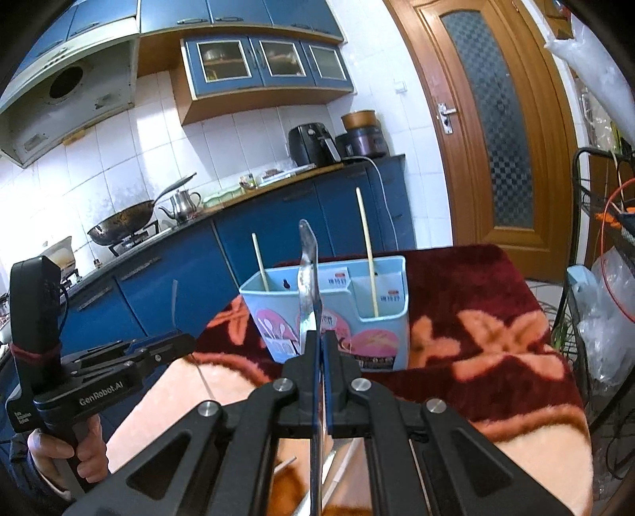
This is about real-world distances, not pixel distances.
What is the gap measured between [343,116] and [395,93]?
1.252 feet

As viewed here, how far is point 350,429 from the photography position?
0.07 meters

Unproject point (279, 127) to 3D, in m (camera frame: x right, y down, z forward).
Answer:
(-0.249, -0.958, 1.348)

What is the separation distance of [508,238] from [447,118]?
74.6cm

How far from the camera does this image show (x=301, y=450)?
19.0 cm

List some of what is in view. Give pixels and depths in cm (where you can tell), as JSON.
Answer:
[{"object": "wire rack", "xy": [576, 173]}, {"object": "box", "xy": [381, 318], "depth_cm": 22.7}]

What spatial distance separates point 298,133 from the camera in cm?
115.1

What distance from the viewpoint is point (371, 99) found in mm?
1287

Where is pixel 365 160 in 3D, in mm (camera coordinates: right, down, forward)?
(250, -608, 1172)

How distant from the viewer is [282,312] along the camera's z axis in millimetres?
266

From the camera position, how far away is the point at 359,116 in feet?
4.02

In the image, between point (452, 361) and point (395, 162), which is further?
point (395, 162)

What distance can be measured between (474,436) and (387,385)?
0.20m

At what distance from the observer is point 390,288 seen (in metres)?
0.27

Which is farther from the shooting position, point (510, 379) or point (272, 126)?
point (272, 126)

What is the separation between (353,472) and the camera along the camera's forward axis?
6.16 inches

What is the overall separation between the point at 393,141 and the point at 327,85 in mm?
563

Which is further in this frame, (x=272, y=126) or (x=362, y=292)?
(x=272, y=126)
